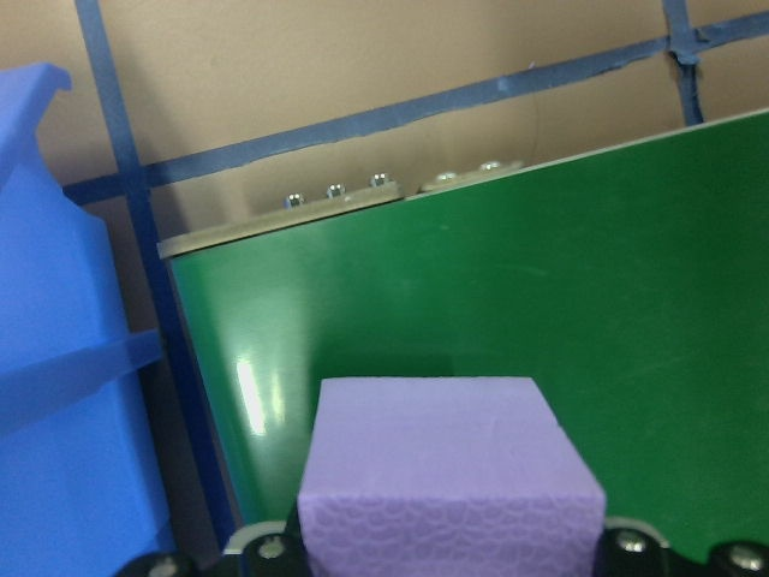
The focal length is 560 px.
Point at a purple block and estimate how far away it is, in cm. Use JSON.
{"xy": [445, 477], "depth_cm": 11.8}
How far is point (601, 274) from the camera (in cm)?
17.5
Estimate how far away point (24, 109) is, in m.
0.179
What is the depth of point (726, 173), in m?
0.172
